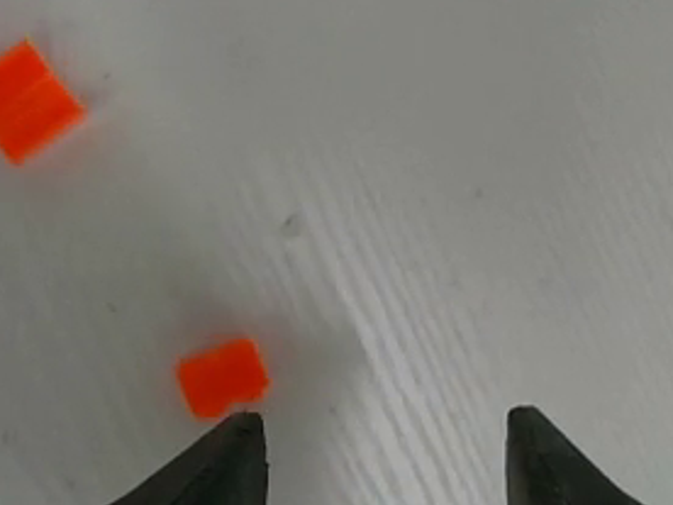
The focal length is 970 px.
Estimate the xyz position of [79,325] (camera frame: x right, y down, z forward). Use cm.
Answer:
(-4.8, 1.4, 18.6)

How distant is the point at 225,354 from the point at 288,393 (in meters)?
0.016

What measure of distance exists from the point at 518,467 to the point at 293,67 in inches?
3.73

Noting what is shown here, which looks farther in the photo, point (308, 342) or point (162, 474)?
point (308, 342)

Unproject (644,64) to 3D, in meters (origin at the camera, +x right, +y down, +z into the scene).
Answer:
(0.068, -0.041, 0.209)

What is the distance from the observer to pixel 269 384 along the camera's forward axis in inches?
7.61

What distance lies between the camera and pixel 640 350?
8.28 inches

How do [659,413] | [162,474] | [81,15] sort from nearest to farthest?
1. [162,474]
2. [81,15]
3. [659,413]

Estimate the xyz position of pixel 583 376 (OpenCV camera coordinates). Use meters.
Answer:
(0.055, 0.027, 0.208)

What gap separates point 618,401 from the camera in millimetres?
210

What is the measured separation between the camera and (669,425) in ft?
0.698

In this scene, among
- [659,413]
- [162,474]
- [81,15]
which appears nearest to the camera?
[162,474]

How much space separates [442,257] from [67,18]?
8.5 centimetres

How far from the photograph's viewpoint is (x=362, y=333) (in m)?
0.197

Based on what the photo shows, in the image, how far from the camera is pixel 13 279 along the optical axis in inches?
7.21

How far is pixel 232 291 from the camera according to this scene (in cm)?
19.2

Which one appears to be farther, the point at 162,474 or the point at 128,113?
the point at 128,113

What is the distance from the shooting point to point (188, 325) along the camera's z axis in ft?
0.623

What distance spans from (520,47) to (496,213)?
3.5 cm

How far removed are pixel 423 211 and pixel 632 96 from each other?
0.054 metres

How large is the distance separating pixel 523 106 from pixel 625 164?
2.7cm

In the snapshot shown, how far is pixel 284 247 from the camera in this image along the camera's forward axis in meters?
0.193
